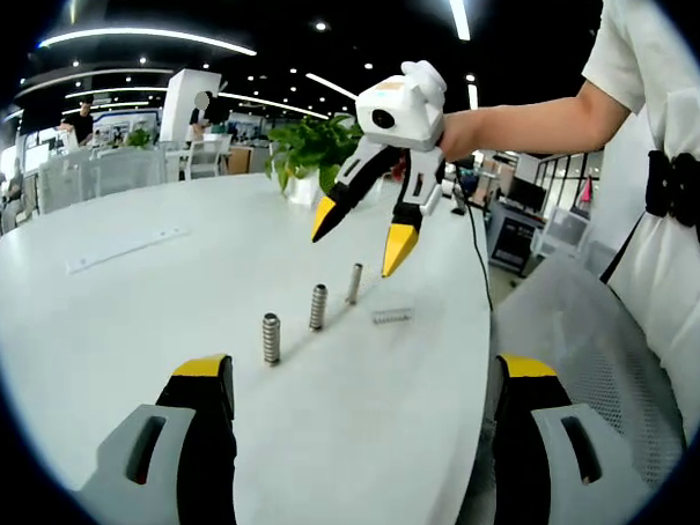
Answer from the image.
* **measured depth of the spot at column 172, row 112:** 3.70 m
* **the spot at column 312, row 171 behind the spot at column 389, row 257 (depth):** 0.49 m
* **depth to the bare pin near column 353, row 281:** 0.32 m
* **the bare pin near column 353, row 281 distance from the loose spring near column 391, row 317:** 0.07 m
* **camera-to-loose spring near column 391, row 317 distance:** 0.32 m
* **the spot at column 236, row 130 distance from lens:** 5.30 m
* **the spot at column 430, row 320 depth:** 0.33 m
